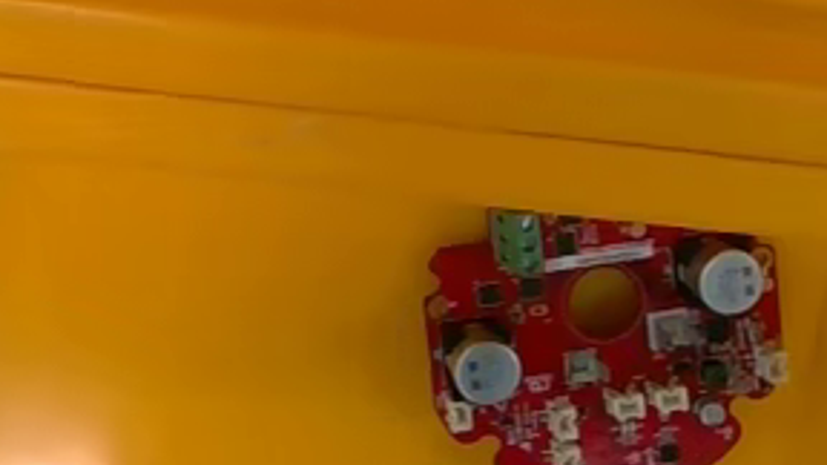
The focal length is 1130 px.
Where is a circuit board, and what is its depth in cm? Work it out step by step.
Pixel: (578, 360)
Edges: (428, 346), (783, 379)
Apparent size = √((783 − 428)² + (379 − 346)²) = 357 px
Actual size ≈ 9.0 cm
Distance from the camera = focal length × actual size / apparent size = 1130 × 9.0 / 357 = 28.5 cm
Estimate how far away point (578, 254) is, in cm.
28.5
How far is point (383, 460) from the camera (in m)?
0.304
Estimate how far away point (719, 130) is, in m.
0.213
